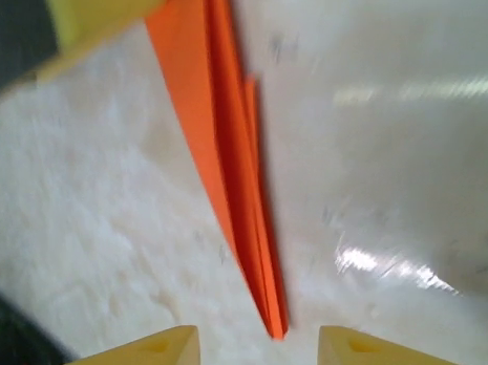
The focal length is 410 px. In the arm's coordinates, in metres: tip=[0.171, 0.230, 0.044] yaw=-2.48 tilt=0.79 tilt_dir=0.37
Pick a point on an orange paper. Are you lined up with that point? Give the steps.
Orange paper: at (192, 35)
Spot straight below the gripper: (358, 281)
Error right in the image: about -0.063 m
Error up in the image: about 0.074 m
Image right, in the arm's axes = (cos(yaw), sin(yaw)) = (cos(-2.48), sin(-2.48)) = (-0.789, -0.614)
Image up, in the arm's axes = (-sin(yaw), cos(yaw)) = (0.614, -0.789)
Move = error right * image right + error up * image up = -0.063 * (-0.789, -0.614) + 0.074 * (0.614, -0.789) = (0.095, -0.020) m
Goal = tip + move = (0.171, 0.230) + (0.095, -0.020) = (0.266, 0.210) m
Length of the move = sqrt(0.095^2 + (-0.020)^2) = 0.097 m
Lined up (within 0.02 m)? 0.097 >= 0.02, so no
